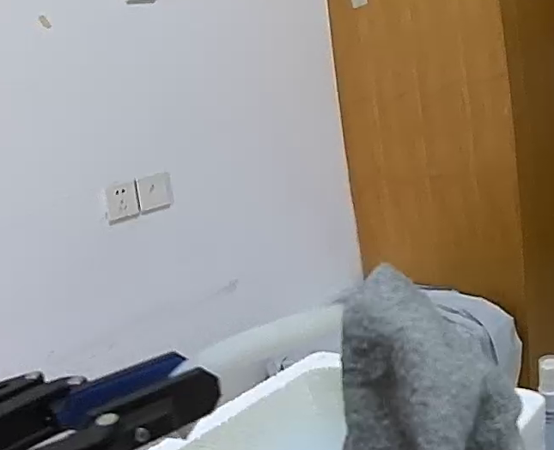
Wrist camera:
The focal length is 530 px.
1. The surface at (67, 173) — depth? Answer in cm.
113.8
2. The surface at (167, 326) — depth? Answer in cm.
129.8
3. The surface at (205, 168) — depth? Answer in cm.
138.5
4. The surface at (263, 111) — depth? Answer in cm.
151.1
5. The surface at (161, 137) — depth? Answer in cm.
130.0
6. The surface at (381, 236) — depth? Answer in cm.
170.7
